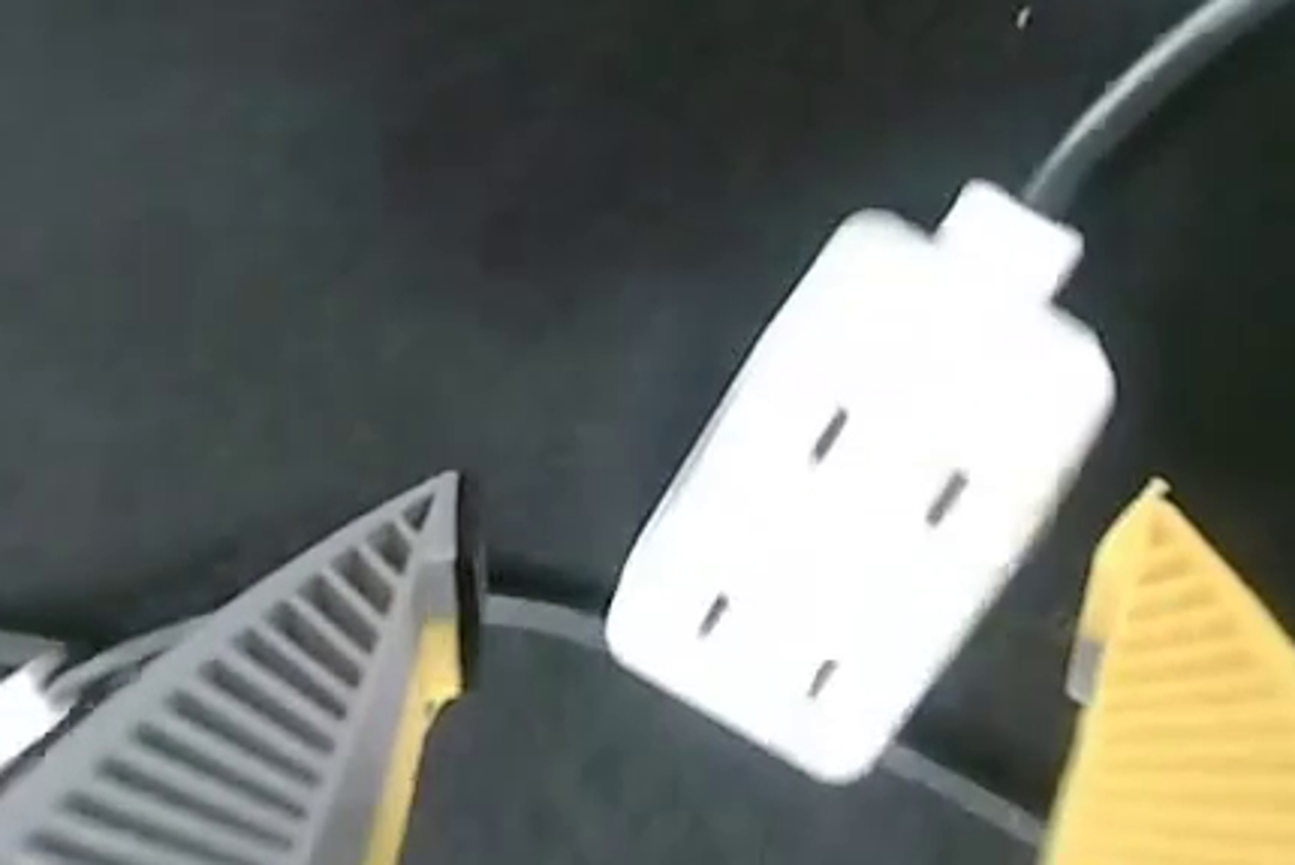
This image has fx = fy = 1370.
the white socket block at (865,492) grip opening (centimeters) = 3.1
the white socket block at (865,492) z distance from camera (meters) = 0.127
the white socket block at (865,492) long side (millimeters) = 57
